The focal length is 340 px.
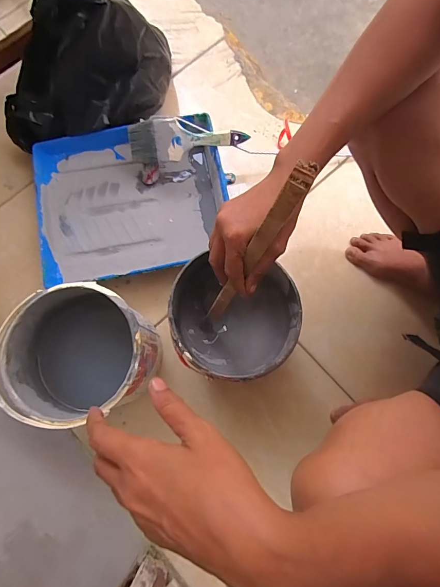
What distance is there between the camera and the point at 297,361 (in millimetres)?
617

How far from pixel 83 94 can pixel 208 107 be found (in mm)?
259

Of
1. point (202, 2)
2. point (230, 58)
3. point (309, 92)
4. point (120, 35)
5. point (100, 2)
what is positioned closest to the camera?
point (100, 2)

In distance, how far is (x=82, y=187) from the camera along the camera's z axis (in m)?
0.67

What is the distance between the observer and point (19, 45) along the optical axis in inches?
25.25

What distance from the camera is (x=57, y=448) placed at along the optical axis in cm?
52.6

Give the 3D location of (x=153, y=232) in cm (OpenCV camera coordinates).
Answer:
(-12.6, -11.6, 65.9)

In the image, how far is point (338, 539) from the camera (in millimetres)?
189

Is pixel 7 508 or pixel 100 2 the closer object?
pixel 7 508

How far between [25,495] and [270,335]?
0.39 m

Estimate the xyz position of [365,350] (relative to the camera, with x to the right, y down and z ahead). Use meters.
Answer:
(0.266, 0.103, 0.631)

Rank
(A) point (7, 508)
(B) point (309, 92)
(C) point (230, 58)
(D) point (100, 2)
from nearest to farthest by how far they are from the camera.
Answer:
1. (A) point (7, 508)
2. (D) point (100, 2)
3. (C) point (230, 58)
4. (B) point (309, 92)

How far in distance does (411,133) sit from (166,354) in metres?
0.49

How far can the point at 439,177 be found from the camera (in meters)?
0.35

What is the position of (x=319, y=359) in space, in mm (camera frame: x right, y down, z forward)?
(182, 119, 627)

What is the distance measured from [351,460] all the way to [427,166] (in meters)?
0.30

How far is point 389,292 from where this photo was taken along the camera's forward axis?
643 mm

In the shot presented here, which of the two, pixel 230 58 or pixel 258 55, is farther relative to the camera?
pixel 258 55

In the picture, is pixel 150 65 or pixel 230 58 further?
pixel 230 58

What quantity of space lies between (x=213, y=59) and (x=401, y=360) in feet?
2.44

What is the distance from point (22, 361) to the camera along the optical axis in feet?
1.64

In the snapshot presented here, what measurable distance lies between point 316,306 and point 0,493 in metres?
0.54

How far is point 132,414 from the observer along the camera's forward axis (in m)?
0.62
